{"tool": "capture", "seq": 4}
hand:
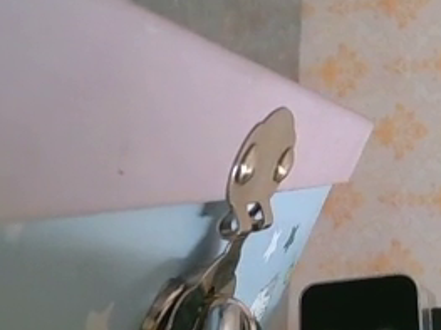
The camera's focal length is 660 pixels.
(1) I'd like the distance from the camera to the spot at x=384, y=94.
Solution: 70.4cm
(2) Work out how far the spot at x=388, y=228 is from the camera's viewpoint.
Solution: 67.3cm
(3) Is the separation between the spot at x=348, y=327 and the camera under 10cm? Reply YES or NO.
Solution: NO
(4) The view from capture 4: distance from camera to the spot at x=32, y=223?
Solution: 5.8cm
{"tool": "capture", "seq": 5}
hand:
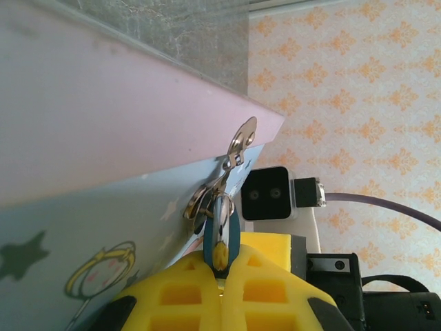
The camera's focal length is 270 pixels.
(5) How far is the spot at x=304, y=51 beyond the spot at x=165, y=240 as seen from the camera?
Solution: 59.2cm
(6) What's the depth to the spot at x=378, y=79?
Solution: 61.6cm
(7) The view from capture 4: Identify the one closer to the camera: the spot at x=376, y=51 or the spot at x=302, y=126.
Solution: the spot at x=302, y=126
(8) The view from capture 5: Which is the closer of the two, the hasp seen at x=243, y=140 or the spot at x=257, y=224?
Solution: the hasp seen at x=243, y=140
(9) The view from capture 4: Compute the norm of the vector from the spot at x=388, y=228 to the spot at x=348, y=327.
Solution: 48.1cm
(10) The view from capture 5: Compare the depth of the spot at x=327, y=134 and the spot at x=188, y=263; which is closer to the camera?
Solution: the spot at x=188, y=263
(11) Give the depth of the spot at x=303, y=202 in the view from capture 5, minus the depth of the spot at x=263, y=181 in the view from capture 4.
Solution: 11.5cm
